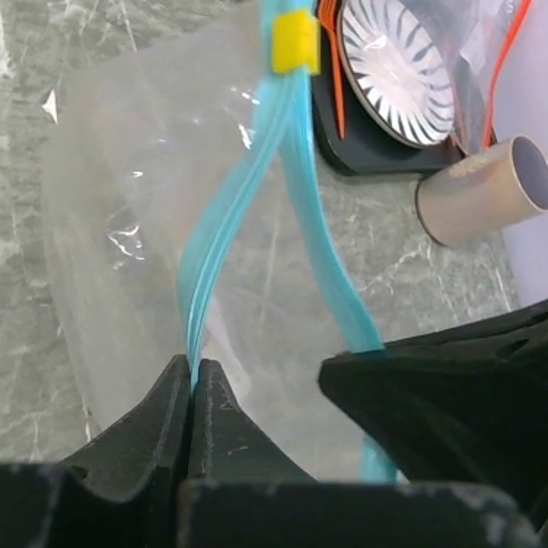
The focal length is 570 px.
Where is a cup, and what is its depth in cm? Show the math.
Position in the image: (502, 187)
Endpoints: (468, 157), (499, 228)
Size in pixels = √((499 − 468)² + (228 − 157)²) = 77 px
Real size ≈ 8.1 cm
Depth = focal length × real size / size in pixels = 570 × 8.1 / 77 = 60.0 cm
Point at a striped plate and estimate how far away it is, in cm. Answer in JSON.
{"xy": [397, 73], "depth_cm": 67.5}
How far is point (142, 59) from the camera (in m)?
0.47
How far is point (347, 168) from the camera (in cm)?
56.4
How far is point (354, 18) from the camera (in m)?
0.64
